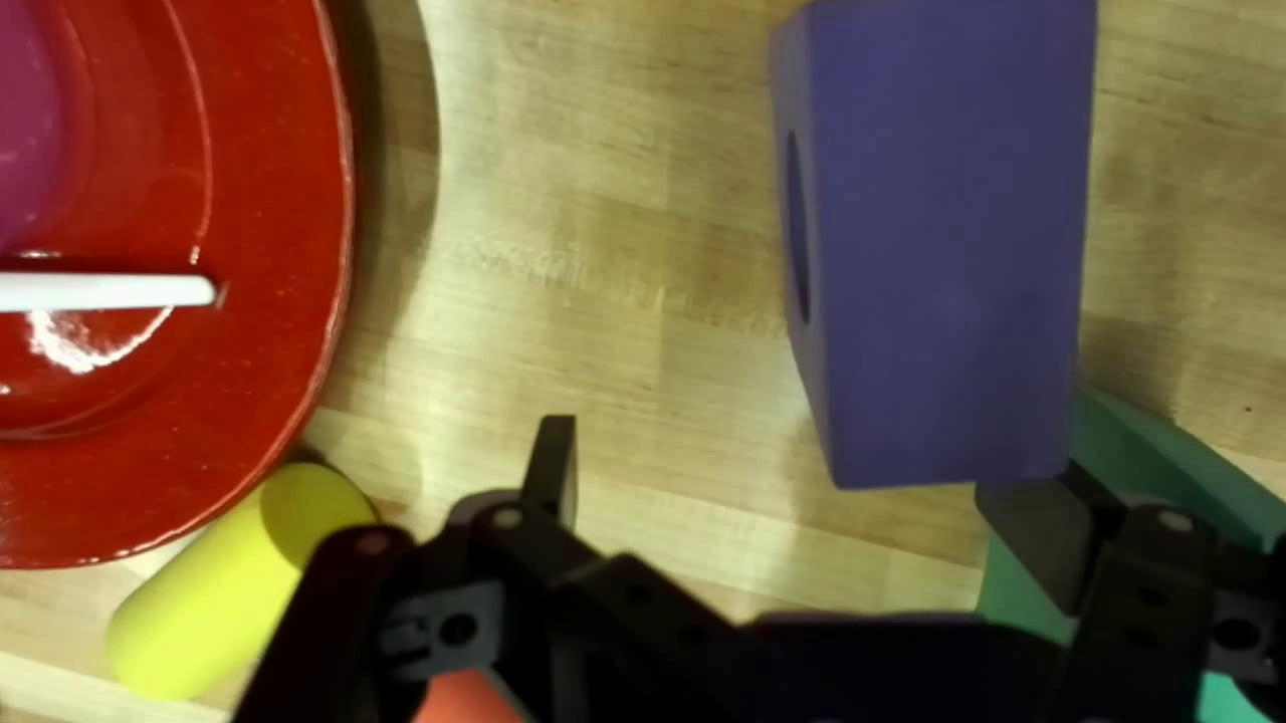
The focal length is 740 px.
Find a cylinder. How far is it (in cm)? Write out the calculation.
Pixel: (186, 628)
Edge pixels: (124, 685), (356, 486)
Size in the image = √((356 − 124)² + (685 − 486)²) = 306 px
True size ≈ 8.4 cm
Distance from the camera = focal length × true size / size in the image = 740 × 8.4 / 306 = 20.3 cm
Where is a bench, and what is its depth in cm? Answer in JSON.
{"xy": [564, 260], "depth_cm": 19.2}
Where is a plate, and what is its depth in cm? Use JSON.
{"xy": [277, 200], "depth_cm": 17.8}
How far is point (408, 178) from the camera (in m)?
0.19
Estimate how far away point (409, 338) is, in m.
0.20
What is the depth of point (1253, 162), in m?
0.17
